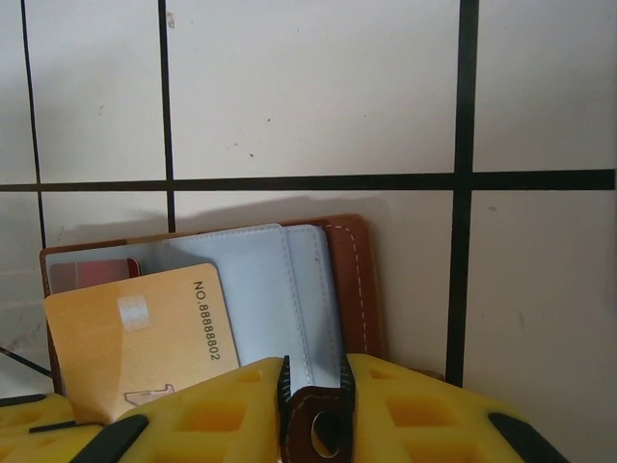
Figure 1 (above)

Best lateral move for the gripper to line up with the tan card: left.
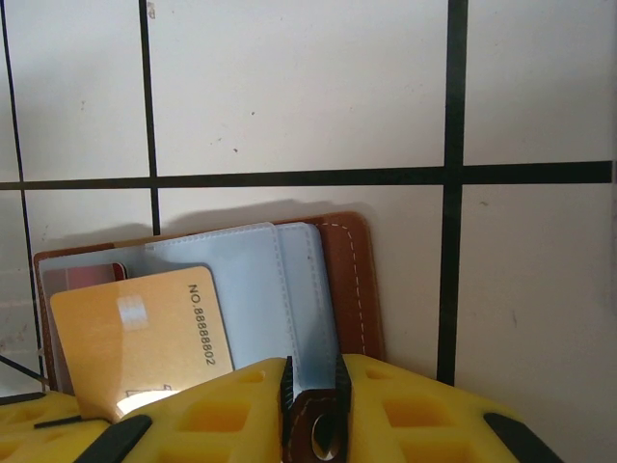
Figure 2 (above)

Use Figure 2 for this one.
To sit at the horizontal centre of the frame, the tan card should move right.
